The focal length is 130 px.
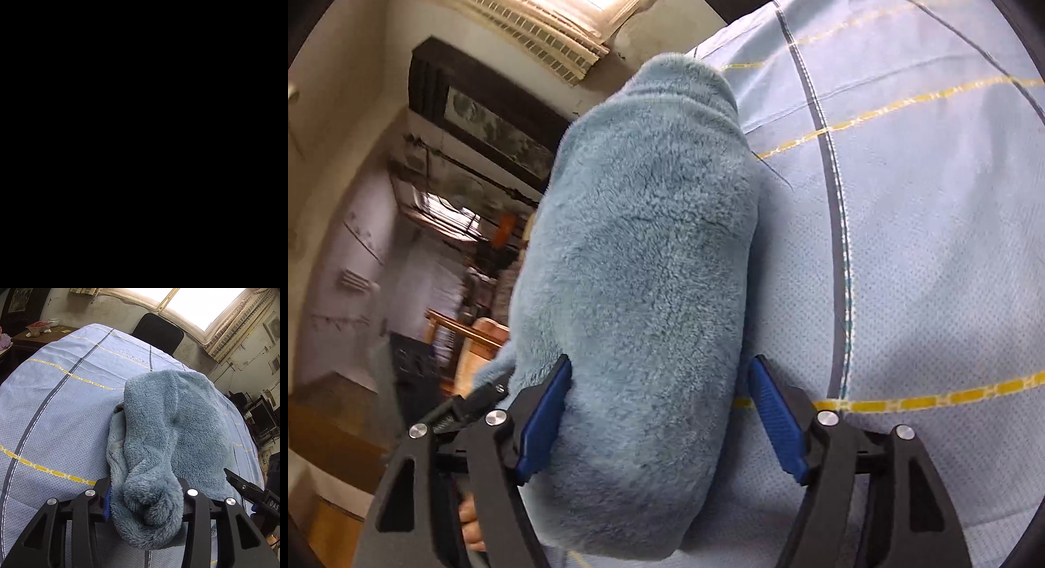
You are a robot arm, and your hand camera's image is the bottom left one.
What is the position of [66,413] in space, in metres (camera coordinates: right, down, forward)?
(-0.089, -0.018, 0.145)

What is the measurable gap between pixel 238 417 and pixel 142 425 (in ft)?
2.322

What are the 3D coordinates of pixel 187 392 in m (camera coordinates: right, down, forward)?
(0.058, -0.045, 0.153)

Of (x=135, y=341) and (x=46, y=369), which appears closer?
(x=46, y=369)

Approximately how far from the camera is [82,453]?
0.430 ft

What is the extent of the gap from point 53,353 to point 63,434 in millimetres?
175

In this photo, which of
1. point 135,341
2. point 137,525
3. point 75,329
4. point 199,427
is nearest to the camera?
point 137,525

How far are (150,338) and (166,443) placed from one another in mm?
1165

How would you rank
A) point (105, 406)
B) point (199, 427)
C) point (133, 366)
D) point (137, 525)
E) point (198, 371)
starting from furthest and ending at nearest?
point (198, 371), point (133, 366), point (105, 406), point (199, 427), point (137, 525)

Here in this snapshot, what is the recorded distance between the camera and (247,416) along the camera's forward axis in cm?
106.6

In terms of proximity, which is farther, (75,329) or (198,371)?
(198,371)

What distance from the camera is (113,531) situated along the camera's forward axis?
0.099 metres

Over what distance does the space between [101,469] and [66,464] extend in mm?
38

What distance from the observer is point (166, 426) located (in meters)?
0.129

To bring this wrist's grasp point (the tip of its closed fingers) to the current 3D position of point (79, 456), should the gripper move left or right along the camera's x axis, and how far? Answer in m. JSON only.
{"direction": "left", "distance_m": 0.064}

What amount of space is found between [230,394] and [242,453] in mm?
1254

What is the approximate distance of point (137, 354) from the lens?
34.8 centimetres

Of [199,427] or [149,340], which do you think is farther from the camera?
[149,340]

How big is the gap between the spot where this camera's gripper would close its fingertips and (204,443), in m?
0.072

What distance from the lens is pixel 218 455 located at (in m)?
0.127

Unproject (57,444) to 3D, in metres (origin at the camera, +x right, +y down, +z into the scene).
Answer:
(-0.088, 0.016, 0.121)

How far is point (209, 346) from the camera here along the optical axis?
0.924 m

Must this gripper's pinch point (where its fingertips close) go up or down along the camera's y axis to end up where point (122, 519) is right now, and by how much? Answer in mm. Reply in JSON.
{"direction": "down", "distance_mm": 22}

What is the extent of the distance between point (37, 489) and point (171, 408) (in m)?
0.159

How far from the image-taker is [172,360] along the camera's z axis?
46.4 cm

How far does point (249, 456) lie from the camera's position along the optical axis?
1.307 ft

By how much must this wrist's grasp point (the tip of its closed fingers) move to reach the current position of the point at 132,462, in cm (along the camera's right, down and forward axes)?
(-0.8, -1.3, -2.3)
